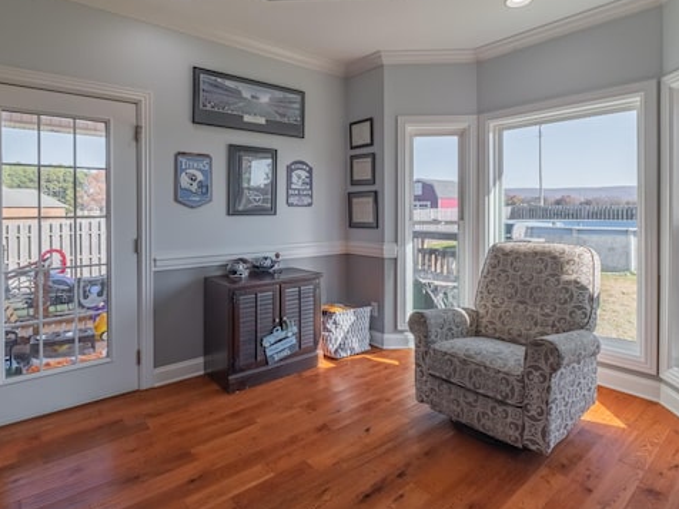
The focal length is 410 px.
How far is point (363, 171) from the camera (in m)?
3.663
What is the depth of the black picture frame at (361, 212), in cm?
366.2
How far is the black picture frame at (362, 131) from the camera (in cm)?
364.4
